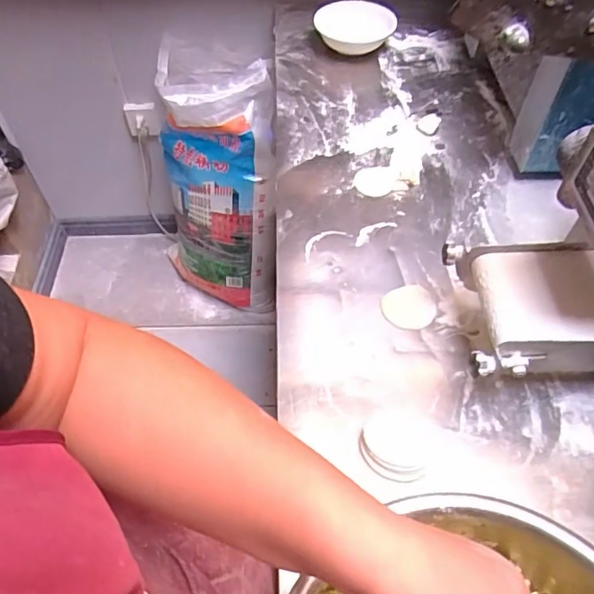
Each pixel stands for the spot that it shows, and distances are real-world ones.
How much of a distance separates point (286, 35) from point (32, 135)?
89.1 cm

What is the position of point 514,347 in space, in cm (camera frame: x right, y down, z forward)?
(23.1, 5.4, 55.9)

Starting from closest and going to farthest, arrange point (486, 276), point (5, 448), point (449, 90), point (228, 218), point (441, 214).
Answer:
point (5, 448), point (486, 276), point (441, 214), point (449, 90), point (228, 218)

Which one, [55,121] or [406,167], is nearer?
[406,167]

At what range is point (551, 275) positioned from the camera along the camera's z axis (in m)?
0.613

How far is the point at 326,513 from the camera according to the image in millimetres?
253

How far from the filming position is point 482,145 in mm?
925

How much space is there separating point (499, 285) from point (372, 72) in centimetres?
64.6

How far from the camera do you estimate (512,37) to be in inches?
11.95

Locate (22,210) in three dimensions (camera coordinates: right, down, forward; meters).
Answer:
(-0.876, -0.276, 1.612)

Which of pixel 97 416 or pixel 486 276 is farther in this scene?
pixel 486 276

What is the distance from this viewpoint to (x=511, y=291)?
23.93 inches

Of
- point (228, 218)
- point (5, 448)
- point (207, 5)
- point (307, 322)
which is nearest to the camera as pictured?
point (5, 448)

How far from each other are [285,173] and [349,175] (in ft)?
0.359

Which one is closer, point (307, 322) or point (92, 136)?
point (307, 322)

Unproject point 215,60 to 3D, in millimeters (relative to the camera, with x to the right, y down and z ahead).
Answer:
(-210, -608, 1333)

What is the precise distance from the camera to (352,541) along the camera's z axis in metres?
0.250

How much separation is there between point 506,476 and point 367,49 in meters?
0.852

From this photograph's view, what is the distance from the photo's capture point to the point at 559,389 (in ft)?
2.129

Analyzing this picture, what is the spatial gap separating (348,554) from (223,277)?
1.339m

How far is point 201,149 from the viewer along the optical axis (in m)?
1.344

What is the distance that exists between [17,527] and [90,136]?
154.4 cm

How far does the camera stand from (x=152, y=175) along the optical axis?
163.0cm
